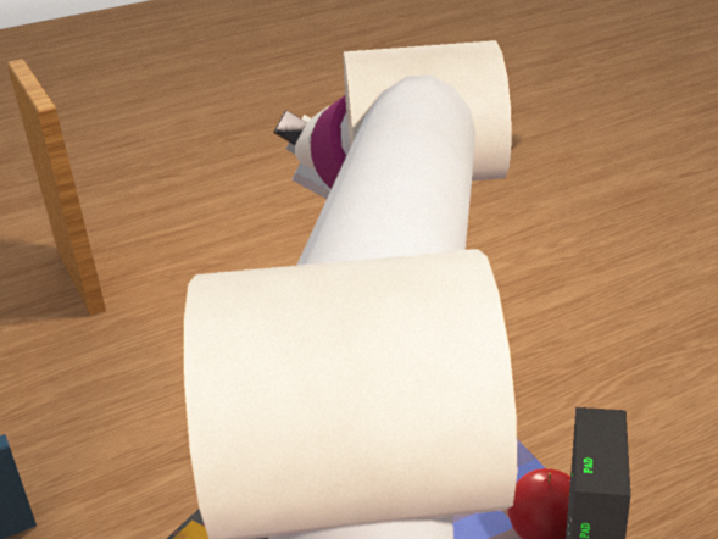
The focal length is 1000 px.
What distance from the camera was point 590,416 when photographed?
29.44 inches

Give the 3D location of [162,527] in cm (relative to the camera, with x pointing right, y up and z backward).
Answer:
(-41.1, -54.1, -212.9)

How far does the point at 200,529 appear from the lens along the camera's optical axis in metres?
0.720

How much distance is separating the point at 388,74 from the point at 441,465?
0.296m

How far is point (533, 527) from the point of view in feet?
2.753

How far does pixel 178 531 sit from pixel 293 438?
0.507 m

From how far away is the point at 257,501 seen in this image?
255mm

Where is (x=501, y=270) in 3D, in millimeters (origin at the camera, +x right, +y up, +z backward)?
(409, -2, -2856)

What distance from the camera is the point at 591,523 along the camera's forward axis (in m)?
0.701

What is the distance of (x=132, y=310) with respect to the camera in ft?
9.199

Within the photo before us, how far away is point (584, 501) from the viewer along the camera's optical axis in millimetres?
691

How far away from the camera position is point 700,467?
7.085ft

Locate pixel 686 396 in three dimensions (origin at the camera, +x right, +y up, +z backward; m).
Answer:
(0.782, -0.304, -2.354)

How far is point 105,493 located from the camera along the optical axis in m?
2.224

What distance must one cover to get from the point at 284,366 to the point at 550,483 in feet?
2.115
